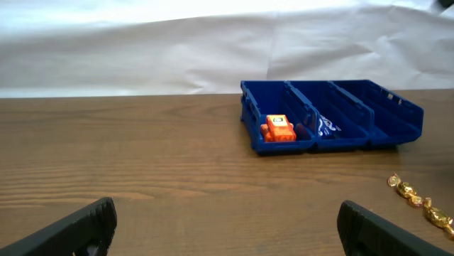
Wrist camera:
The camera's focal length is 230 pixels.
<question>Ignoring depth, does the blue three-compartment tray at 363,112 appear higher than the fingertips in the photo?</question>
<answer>yes</answer>
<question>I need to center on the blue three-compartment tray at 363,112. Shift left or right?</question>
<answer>right</answer>
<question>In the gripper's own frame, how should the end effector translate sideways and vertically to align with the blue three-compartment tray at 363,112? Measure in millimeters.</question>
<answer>226 millimeters to the right; 79 millimeters down</answer>
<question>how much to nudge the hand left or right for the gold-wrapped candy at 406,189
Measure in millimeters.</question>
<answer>251 millimeters to the right</answer>
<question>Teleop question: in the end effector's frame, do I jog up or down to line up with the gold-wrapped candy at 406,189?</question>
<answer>down</answer>
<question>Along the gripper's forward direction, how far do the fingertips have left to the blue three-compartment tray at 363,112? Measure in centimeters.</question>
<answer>about 31.2 centimeters</answer>
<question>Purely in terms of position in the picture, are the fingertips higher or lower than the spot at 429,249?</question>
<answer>higher</answer>
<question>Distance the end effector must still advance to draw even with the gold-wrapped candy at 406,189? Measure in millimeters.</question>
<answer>about 199 millimeters</answer>
